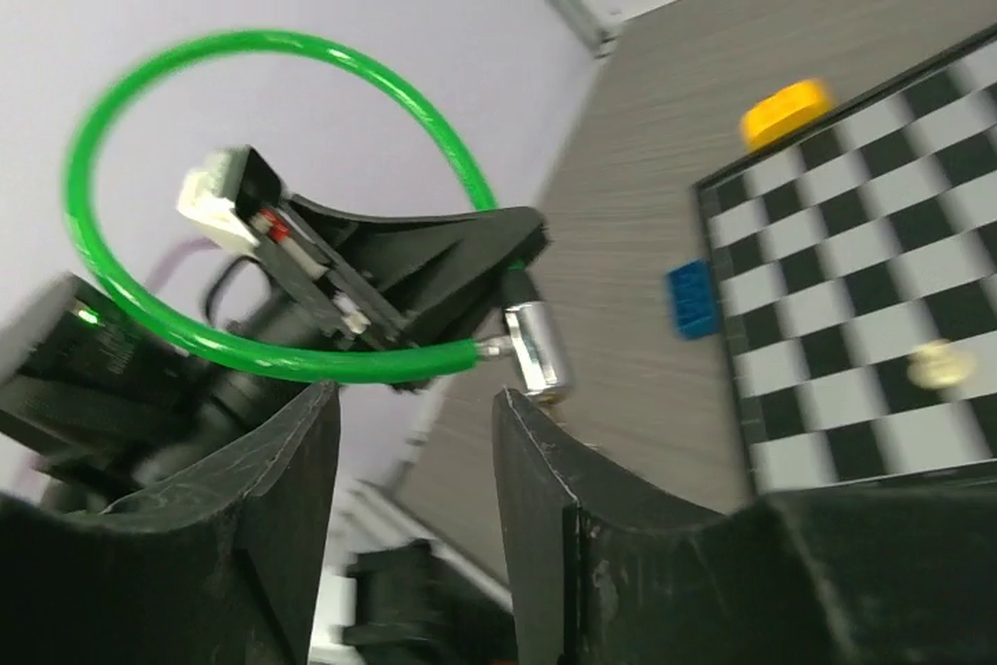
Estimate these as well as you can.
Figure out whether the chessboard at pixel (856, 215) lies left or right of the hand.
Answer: right
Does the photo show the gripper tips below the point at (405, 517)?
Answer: no
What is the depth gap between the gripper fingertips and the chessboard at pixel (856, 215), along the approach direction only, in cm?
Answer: 25.1
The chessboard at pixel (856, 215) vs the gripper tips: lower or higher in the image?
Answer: higher
